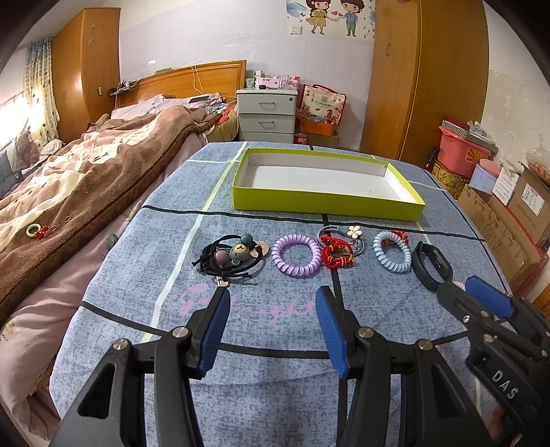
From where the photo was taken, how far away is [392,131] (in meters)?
1.01

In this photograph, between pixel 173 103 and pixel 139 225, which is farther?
pixel 173 103

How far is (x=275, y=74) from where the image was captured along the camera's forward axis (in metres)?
1.38

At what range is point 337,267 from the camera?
20.5 centimetres

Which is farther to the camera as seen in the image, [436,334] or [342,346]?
[436,334]

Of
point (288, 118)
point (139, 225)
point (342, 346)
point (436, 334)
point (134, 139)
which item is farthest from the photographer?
point (288, 118)

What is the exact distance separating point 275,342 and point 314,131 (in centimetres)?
165.1

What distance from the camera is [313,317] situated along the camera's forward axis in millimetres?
160

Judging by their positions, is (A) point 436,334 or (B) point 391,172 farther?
(B) point 391,172

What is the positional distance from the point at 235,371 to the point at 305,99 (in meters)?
1.73

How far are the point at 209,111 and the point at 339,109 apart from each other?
3.238 feet

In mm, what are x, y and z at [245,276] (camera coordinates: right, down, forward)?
(-24, 37, 192)

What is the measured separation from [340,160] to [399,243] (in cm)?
20.7

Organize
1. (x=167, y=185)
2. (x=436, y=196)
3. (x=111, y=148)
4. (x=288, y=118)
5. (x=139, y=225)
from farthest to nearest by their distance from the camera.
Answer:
(x=288, y=118), (x=111, y=148), (x=436, y=196), (x=167, y=185), (x=139, y=225)

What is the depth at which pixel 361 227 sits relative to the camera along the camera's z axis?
0.824 ft

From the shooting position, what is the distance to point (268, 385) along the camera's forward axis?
4.72 inches

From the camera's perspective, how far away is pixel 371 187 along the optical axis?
1.075ft

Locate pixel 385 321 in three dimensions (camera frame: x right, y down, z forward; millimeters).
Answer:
(101, 75, 156)

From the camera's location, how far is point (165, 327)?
0.15 metres

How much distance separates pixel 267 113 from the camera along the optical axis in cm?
121.9

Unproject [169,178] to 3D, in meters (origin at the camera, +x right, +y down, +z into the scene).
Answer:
(-0.180, -0.103, 0.332)

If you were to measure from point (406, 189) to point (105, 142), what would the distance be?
52.72 inches

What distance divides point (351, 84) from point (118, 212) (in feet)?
6.06
